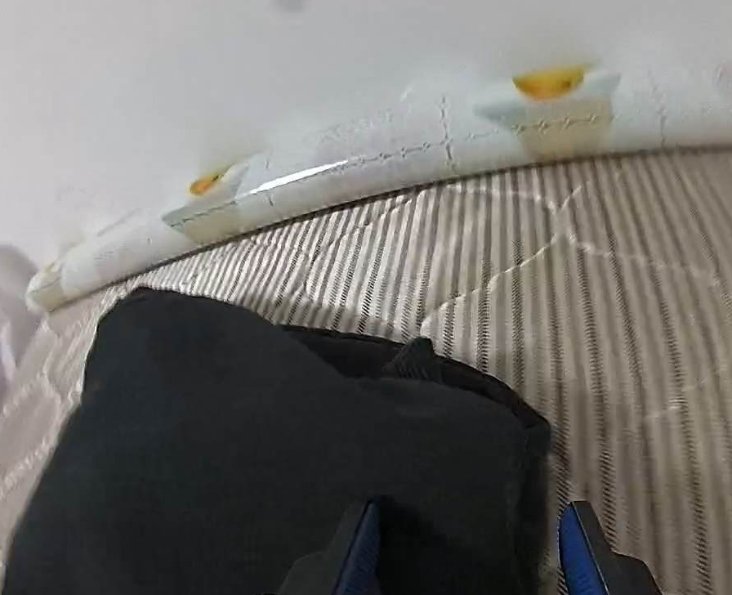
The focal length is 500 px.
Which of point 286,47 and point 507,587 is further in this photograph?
point 286,47

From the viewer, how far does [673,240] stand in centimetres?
21.0

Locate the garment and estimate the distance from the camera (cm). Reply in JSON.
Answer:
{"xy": [264, 467], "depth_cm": 15.5}

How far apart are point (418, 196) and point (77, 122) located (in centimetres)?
31.6

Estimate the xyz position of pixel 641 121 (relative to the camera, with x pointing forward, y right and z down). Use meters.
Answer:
(0.247, 0.150, -0.108)

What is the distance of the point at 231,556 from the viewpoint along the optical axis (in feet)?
0.453

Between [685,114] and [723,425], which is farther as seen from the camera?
[685,114]

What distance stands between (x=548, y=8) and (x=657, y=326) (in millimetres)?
211

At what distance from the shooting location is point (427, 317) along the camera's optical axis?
242mm

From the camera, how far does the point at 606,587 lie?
72 millimetres

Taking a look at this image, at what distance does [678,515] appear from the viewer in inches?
5.18

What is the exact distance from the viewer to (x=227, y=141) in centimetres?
37.7

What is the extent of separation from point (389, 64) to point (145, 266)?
0.876ft

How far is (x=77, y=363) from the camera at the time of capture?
40.2 centimetres

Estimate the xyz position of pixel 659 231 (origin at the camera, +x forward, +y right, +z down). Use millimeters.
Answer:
(219, 142, -38)

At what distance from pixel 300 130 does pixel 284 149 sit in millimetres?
19

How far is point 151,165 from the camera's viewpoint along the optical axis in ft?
1.327
